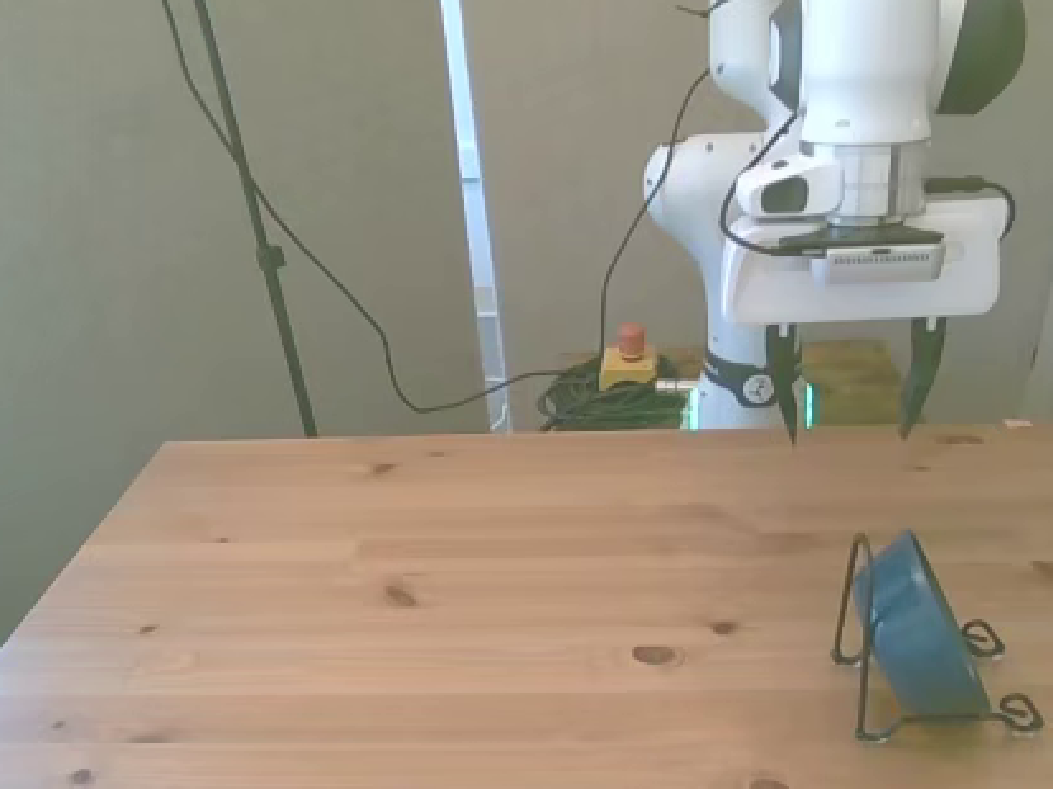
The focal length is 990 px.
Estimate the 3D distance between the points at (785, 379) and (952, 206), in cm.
16.6
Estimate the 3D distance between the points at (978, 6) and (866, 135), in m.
0.146
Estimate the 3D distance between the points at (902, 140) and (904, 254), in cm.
8.5
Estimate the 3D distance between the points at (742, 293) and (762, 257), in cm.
2.8
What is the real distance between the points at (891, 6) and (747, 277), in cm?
19.0
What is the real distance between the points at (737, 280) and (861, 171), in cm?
11.0
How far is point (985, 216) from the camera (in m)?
0.682
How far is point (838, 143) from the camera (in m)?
0.645
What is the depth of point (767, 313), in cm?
71.6
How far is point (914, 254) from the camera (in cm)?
69.7
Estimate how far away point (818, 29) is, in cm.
62.7
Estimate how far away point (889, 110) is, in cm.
63.2
